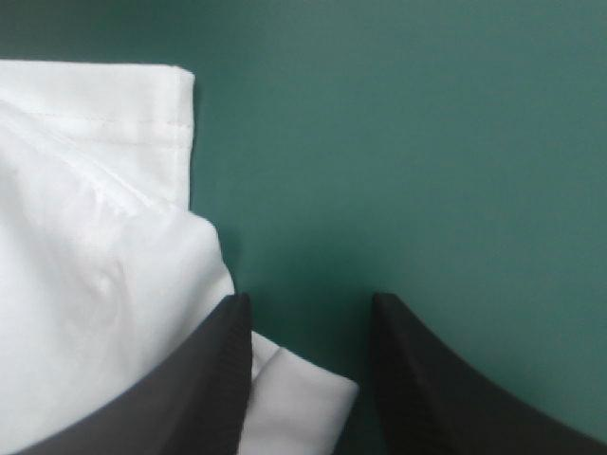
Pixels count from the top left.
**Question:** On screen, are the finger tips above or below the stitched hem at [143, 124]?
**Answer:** The finger tips appear below the stitched hem at [143, 124] in the image.

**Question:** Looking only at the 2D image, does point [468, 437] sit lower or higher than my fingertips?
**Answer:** In the 2D image, point [468, 437] appears lower than the fingertips.

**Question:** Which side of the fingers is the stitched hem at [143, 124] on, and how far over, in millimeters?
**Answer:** That's 51 millimeters to the left.

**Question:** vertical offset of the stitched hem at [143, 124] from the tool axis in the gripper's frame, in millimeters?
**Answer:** The gripper should go 45 millimeters up.

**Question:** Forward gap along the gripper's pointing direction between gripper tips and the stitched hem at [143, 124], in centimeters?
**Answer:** 4.3 centimeters from the fingertips.

